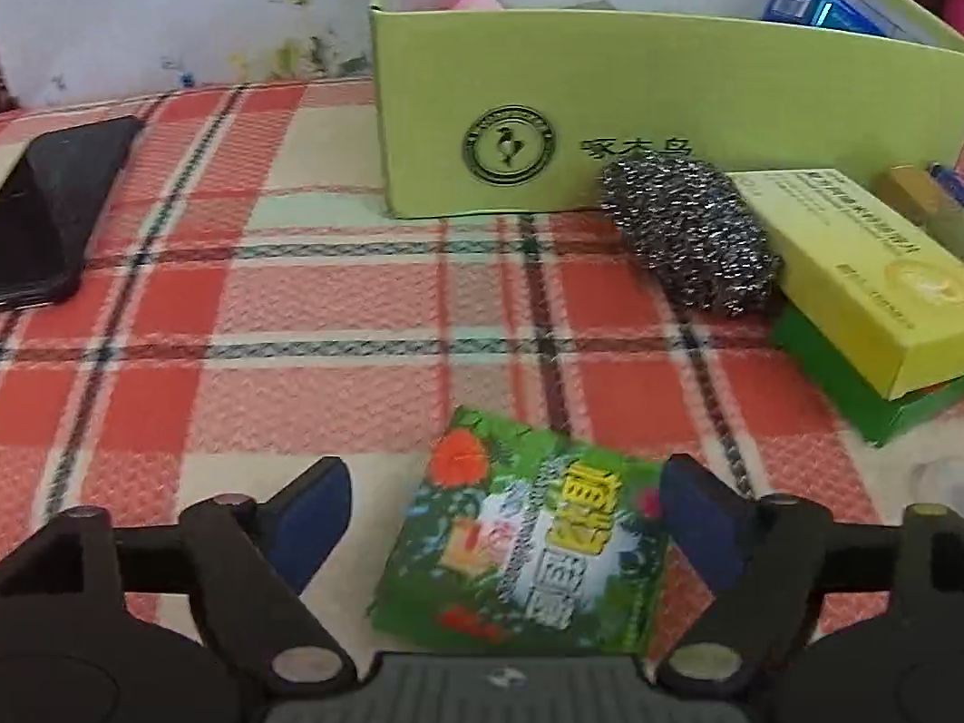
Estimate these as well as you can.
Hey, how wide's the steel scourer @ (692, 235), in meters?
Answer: 0.045 m
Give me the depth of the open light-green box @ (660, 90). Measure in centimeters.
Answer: 23.8 cm
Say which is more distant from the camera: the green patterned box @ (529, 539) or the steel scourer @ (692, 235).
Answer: the steel scourer
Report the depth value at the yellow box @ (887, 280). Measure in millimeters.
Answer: 194 mm
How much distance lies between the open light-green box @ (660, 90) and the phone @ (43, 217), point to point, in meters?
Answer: 0.270 m
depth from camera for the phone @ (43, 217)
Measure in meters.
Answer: 0.252 m
